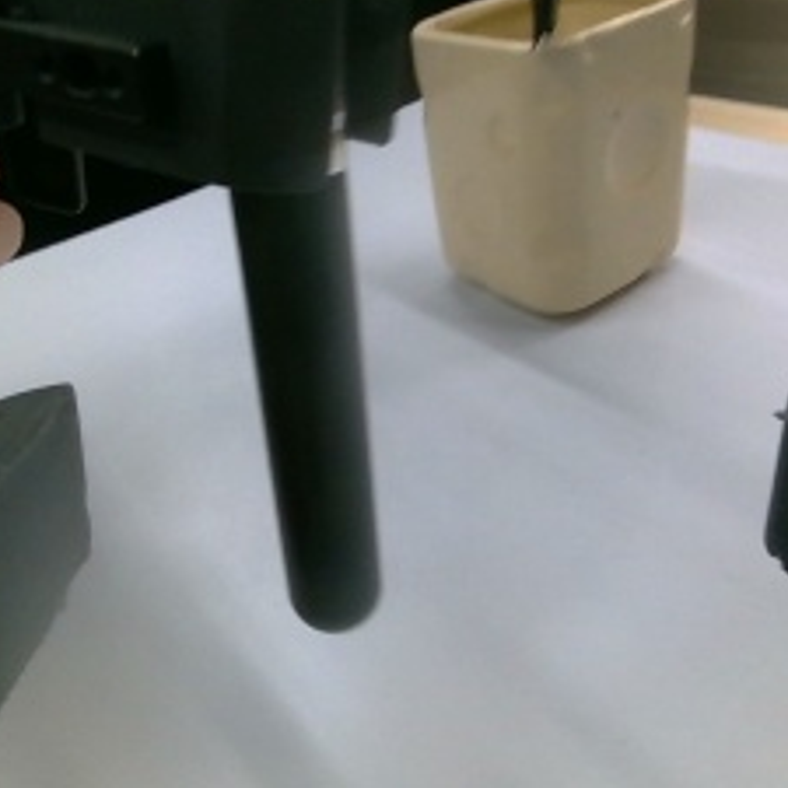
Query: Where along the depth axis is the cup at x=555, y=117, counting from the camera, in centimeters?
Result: 25.2 cm
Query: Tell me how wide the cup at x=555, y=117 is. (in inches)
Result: 3.8 in
